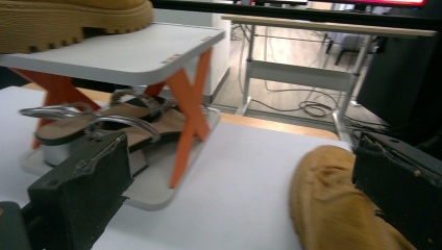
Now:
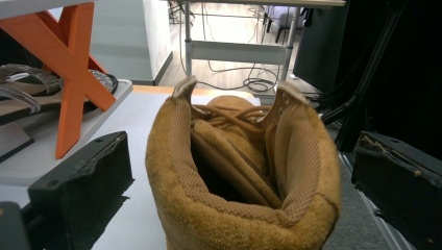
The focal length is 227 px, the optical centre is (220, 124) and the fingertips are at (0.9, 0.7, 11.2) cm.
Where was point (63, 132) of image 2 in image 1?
[178, 164]
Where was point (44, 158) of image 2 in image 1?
[158, 186]
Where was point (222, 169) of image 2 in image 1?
out of view
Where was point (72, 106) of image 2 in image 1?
[187, 140]
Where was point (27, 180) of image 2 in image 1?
[149, 206]
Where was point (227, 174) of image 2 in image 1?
out of view
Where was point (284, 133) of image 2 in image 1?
out of view
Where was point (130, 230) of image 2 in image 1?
out of view
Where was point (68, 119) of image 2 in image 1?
[183, 152]
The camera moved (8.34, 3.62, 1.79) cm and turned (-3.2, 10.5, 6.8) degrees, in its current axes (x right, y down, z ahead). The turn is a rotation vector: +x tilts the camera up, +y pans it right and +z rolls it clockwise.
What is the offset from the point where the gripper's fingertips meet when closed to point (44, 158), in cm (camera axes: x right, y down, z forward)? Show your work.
Same point in image 1: (158, 186)
Lens distortion: small
With the camera's turn undone = (158, 186) rotated by (3.2, -10.5, -6.8) degrees = (120, 186)
Shift in x = 120 − 44 = 76 px
Pixels from centre = 120 − 220 = -100 px
Depth = (focal length × move right − pixels from centre × move ahead) / shift = (227 × 8.34 − (-100) × 1.79) / 76 = (1893.18 − (-179)) / 76 = 2072.18 / 76 = 27.3 cm
Right of the camera ≈ -21.4 cm
Down from the camera ≈ 4.1 cm
Offset = (right, down, depth) − fingertips = (-21.4, 4.1, 27.3) − (0.9, 0.7, 11.2) = (-22.3, 3.4, 16.1) cm
Would closing now pinch that exact spot? no
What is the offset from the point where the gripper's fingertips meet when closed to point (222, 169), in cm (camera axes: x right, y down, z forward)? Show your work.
Same point in image 1: out of view, so can't triangulate
Depth ≈ 12.2 cm
Right of the camera = (x − centre x) × depth / focal length = (222 − 220) × 12.2 / 227 = 0.1 cm
Down from the camera = (y − centre y) × depth / focal length = (169 − 124) × 12.2 / 227 = 2.4 cm
Offset = (right, down, depth) − fingertips = (0.1, 2.4, 12.2) − (0.9, 0.7, 11.2) = (-0.8, 1.7, 1.0) cm
Would closing now pinch that exact spot? no
